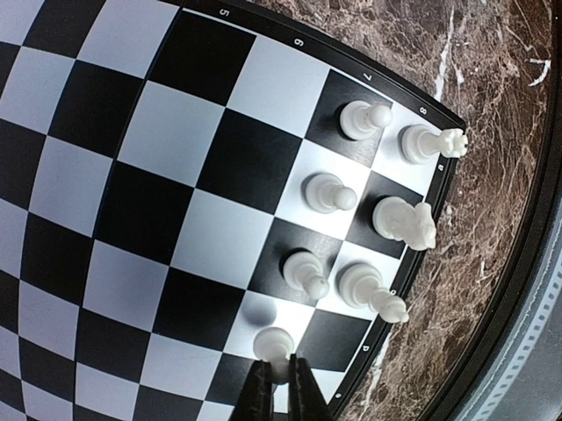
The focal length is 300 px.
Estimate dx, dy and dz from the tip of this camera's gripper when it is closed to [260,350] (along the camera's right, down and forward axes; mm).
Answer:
(-7, -4, 8)

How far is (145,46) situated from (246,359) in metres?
0.135

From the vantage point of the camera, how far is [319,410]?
6.2 centimetres

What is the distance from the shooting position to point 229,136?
106 millimetres

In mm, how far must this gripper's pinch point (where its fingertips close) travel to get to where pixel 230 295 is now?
37

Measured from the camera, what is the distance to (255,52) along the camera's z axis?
0.338ft

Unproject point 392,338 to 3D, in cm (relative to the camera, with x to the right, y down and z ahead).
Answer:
(7.0, 7.5, 15.7)

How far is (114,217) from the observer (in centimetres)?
10.2

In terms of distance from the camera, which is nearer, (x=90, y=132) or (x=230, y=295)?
(x=90, y=132)

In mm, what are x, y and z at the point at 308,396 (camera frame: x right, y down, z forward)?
(9, 48, 68)

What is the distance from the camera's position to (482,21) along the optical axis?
0.453 ft

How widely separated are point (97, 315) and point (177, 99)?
0.092 metres

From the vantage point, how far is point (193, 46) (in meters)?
0.098

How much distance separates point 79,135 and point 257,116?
0.224 feet

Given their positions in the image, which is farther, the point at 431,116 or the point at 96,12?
the point at 431,116

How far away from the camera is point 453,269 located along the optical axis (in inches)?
6.26

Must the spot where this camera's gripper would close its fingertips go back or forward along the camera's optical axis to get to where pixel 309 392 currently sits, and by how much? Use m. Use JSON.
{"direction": "back", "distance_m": 0.023}

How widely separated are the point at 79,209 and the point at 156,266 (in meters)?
0.038

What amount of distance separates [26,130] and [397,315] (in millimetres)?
156

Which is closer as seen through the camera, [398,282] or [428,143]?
[428,143]

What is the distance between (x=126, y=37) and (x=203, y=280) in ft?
0.326

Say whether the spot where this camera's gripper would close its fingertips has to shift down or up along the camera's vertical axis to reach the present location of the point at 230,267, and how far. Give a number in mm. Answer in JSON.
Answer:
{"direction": "up", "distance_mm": 32}

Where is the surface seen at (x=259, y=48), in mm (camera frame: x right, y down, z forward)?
(-5, -62, 103)

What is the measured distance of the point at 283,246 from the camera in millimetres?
117

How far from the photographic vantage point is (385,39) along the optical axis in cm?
12.8
